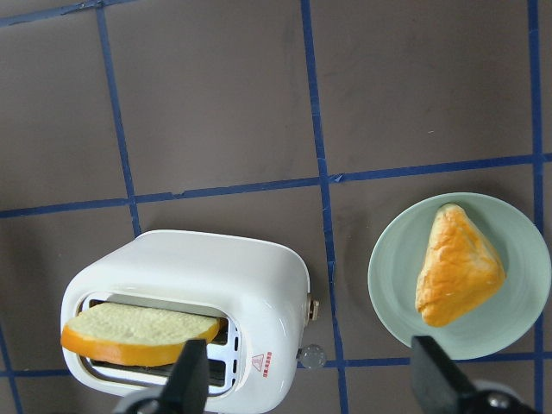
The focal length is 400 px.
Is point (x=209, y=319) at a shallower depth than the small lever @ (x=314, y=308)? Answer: yes
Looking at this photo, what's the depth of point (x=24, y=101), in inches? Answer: 20.0 in
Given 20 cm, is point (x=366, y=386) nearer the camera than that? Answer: no
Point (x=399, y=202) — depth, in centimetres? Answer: 47.3 cm
